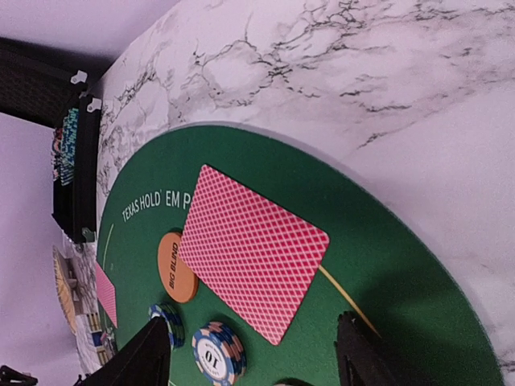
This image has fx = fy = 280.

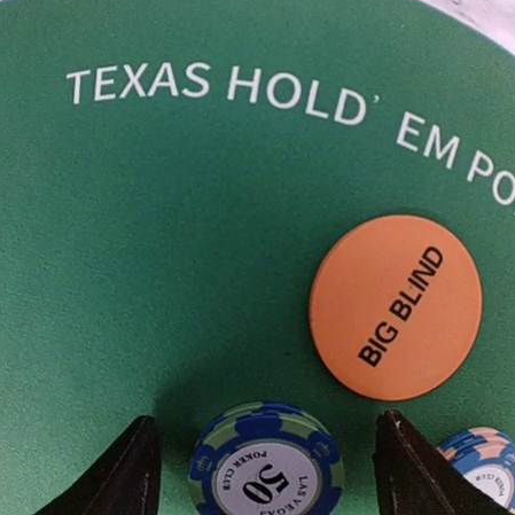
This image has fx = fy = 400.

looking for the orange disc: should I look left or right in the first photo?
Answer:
left
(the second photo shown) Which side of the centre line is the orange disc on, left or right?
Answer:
right
